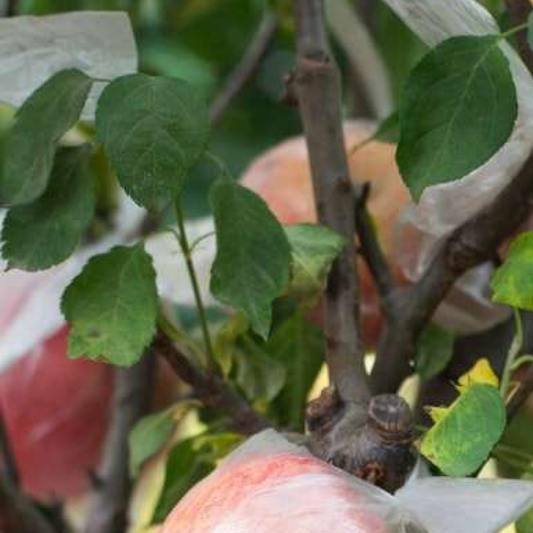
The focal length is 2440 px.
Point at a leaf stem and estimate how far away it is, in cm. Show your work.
Pixel: (194, 285)
Endpoints: (176, 200), (213, 370)
Size in pixels = sqrt((213 - 176)^2 + (370 - 200)^2) = 174 px
True size: about 5.4 cm
Distance = focal length * true size / size in pixels = 2440 * 5.4 / 174 = 75.7 cm
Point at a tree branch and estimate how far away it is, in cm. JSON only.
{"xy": [331, 184], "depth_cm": 81.3}
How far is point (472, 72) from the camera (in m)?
0.712
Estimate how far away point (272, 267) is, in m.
0.745
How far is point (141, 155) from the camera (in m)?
0.713
